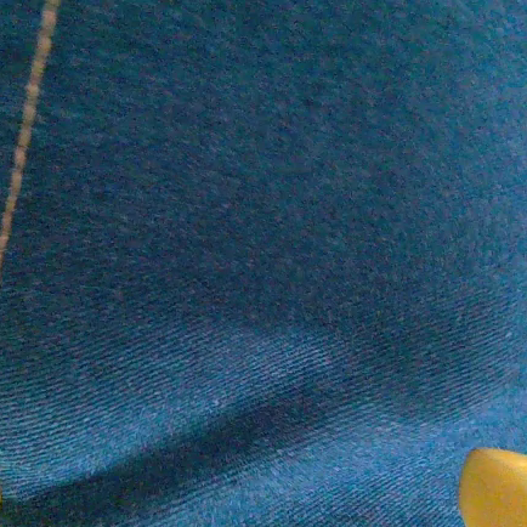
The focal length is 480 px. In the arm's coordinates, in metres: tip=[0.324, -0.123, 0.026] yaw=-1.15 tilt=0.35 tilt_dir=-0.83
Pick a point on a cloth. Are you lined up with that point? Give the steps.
Cloth: pixel (307, 272)
Spot straight below the gripper: (208, 442)
Gap right in the picture ≈ 0.023 m
Gap up in the picture ≈ 0.035 m
Picture right, in the arm's axes = (cos(yaw), sin(yaw)) = (cos(-1.15), sin(-1.15)) = (0.408, -0.913)
Picture up, in the arm's axes = (-sin(yaw), cos(yaw)) = (0.913, 0.408)
Move = gap right · picture right + gap up · picture up = 0.023 · (0.408, -0.913) + 0.035 · (0.913, 0.408) = (0.041, -0.007) m
New position = tip + move = (0.324, -0.123) + (0.041, -0.007) = (0.365, -0.130) m
Distance to move = √(0.041² + (-0.007)²) = 0.042 m
Lined up (within 0.02 m)? 0.042 ≥ 0.02, so no
